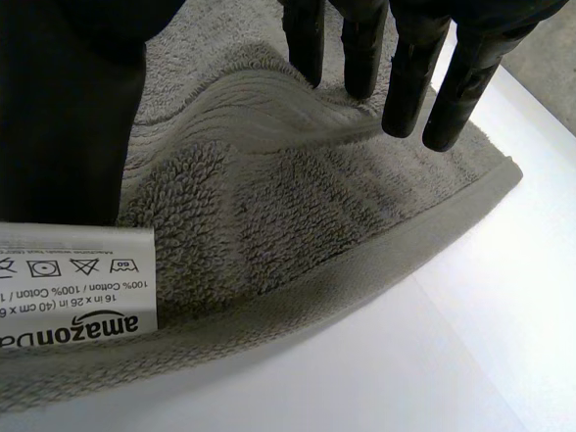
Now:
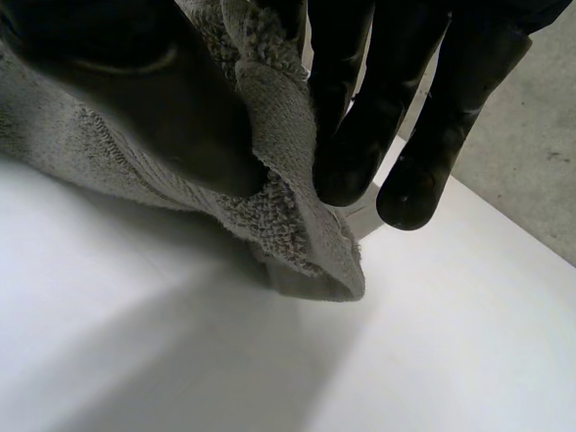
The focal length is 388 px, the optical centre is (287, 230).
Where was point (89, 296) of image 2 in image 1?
[386, 335]
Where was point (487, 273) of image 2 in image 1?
out of view
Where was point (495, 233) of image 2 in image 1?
out of view
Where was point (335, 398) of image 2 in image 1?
out of view
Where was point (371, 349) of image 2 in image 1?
out of view
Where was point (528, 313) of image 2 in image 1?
out of view
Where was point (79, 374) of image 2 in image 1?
out of view
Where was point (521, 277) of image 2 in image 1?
out of view
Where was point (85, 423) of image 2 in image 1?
out of view
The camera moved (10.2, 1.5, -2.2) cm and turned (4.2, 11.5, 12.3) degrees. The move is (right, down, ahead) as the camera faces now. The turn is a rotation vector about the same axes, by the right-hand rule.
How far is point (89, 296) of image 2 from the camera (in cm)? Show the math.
Same point in image 1: (386, 335)
Lens distortion: small
Without the rotation = (386, 335) rotated by (-4.2, -11.5, -12.3) degrees = (330, 347)
Disparity in x = 330 - 89 = 241 px
Pixels from centre = 330 - 287 = 43 px
Depth = (focal length · move right - pixels from centre · move ahead) / disparity = (388 · 10.2 - 43 · (-2.2)) / 241 = (3957.6 - (-94.6)) / 241 = 4052.2 / 241 = 16.8 cm
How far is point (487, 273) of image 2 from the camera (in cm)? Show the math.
Same point in image 1: out of view, so can't triangulate
Depth by eye ≈ 40.5 cm
